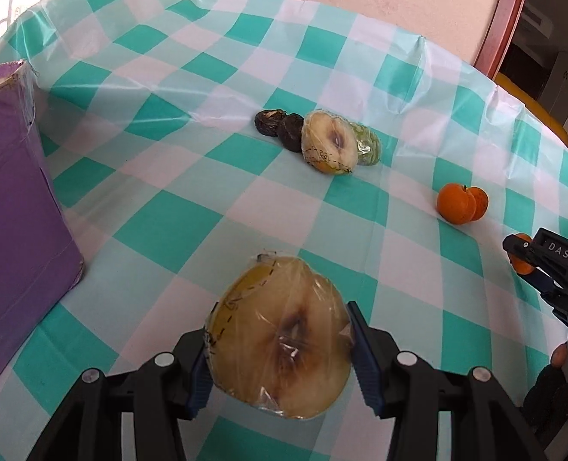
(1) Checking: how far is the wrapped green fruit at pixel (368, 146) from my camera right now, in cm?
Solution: 26.1cm
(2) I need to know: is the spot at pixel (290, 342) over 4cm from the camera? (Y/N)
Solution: Y
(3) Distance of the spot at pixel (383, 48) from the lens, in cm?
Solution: 27.8cm
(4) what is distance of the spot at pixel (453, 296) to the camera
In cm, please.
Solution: 17.2cm
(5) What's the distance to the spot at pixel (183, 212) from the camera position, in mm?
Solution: 177mm
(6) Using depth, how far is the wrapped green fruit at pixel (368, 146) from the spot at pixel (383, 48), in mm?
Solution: 165mm
